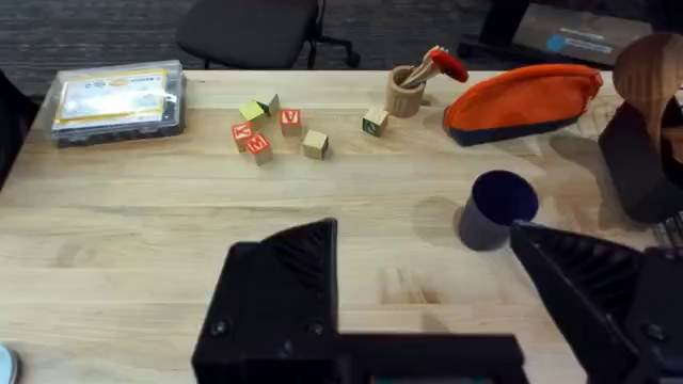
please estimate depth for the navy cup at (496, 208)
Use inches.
20.1 inches

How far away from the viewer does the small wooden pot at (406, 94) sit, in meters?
0.592 meters

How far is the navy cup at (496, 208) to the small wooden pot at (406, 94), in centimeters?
21.7 centimeters

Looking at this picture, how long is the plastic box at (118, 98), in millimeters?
243 millimeters

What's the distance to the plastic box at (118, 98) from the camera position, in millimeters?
610 millimeters

